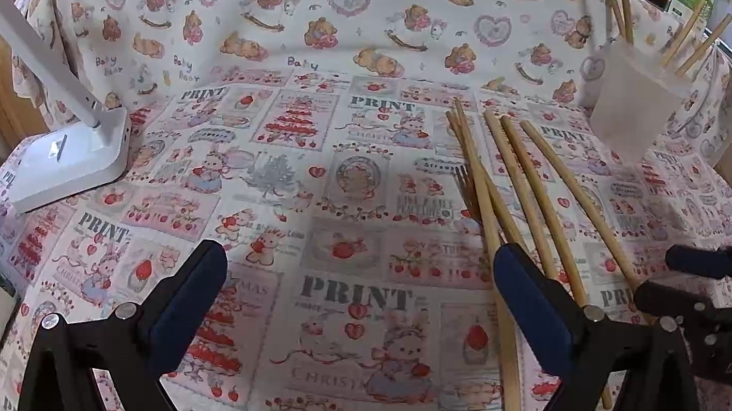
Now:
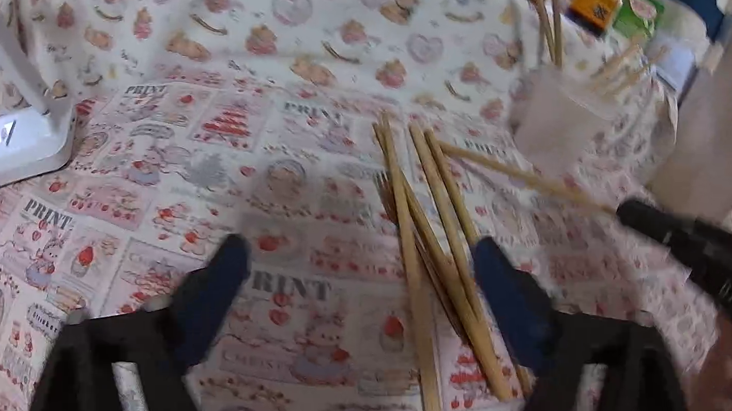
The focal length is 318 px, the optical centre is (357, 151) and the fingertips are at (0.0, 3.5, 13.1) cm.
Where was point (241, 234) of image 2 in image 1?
[312, 241]
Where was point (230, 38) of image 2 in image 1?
[287, 34]
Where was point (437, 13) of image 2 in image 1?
out of view
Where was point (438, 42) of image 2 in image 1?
[506, 22]
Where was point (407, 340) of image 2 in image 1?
[491, 350]
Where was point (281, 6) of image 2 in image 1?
out of view
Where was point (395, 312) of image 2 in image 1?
[479, 320]
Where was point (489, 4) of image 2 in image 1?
out of view
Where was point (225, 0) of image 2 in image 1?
out of view
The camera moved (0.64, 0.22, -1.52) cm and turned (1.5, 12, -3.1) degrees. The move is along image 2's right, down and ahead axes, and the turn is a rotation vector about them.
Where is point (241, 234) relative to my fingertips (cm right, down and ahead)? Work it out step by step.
In image 1: (312, 241)
Lens distortion: too large to triangulate
Depth ≈ 16.9 cm
Right of the camera ≈ -6.6 cm
Down from the camera ≈ 4.7 cm
From the fingertips = (right, down, depth) − fingertips = (-6.6, 4.7, 16.9) − (0.0, 3.5, 13.1) = (-6.6, 1.2, 3.8) cm
Would the fingertips close on that exact spot? no
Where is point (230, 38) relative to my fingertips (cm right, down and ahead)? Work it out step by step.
In image 1: (287, 34)
Lens distortion: too large to triangulate
Depth ≈ 27.1 cm
Right of the camera ≈ -12.0 cm
Down from the camera ≈ -10.7 cm
From the fingertips = (right, down, depth) − fingertips = (-12.0, -10.7, 27.1) − (0.0, 3.5, 13.1) = (-12.0, -14.2, 14.0) cm
Would the fingertips close on that exact spot? no
